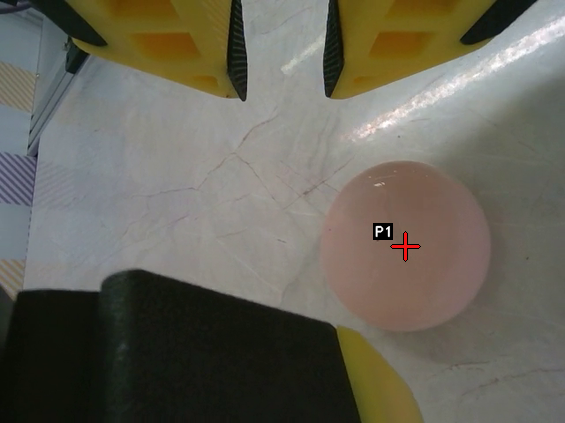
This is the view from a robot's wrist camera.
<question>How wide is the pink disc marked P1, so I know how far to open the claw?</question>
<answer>About 5.7 centimeters.</answer>
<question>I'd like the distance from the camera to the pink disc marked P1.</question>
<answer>About 11.2 centimeters.</answer>
